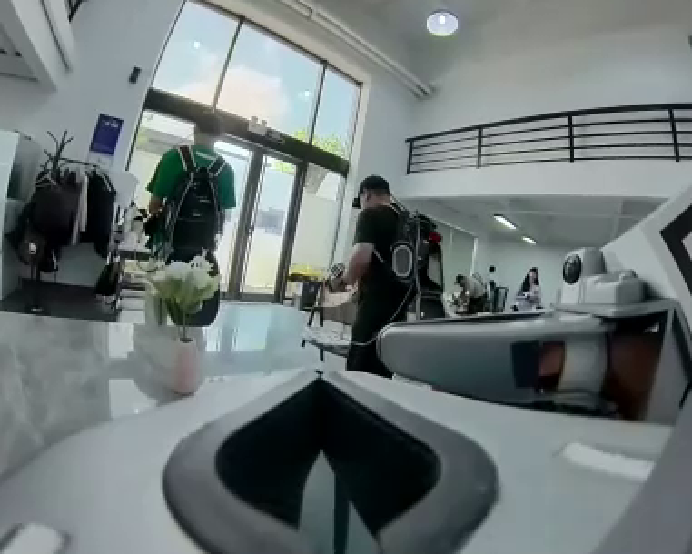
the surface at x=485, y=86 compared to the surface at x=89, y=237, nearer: surface at x=89, y=237
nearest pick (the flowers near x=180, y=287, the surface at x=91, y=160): flowers near x=180, y=287
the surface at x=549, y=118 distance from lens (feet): 11
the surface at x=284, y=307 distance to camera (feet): 14
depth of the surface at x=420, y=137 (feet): 16
